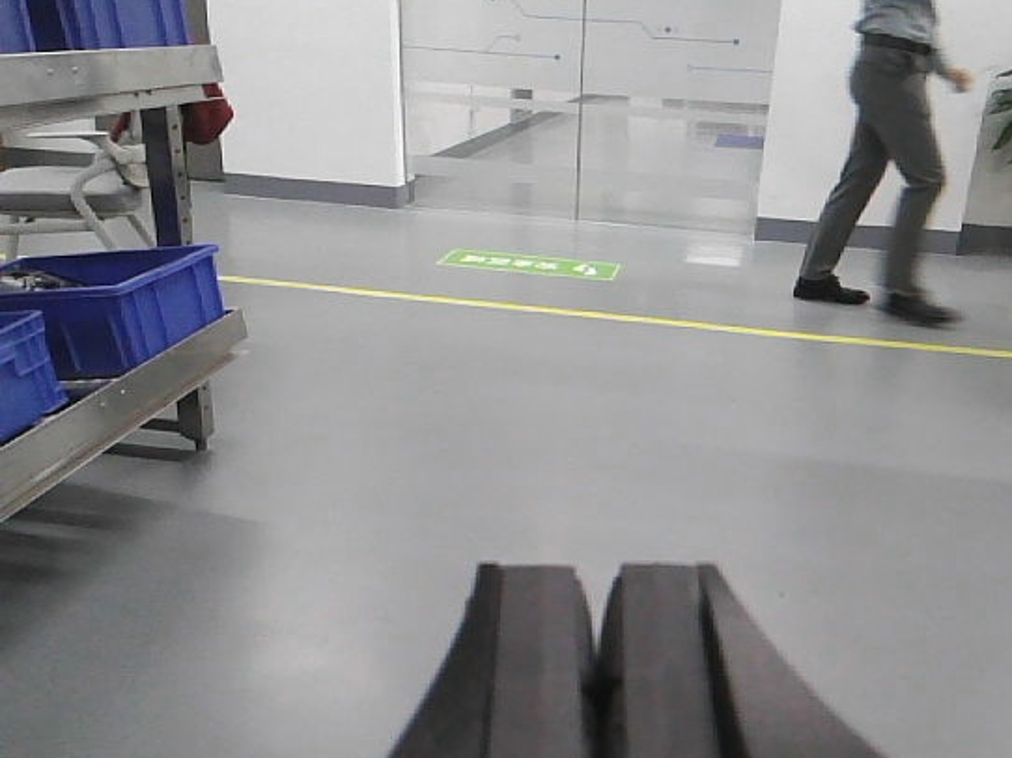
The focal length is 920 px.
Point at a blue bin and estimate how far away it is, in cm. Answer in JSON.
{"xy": [30, 391], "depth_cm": 151.2}
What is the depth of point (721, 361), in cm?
292.2
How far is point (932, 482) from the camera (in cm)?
220.9
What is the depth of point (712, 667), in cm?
9.7
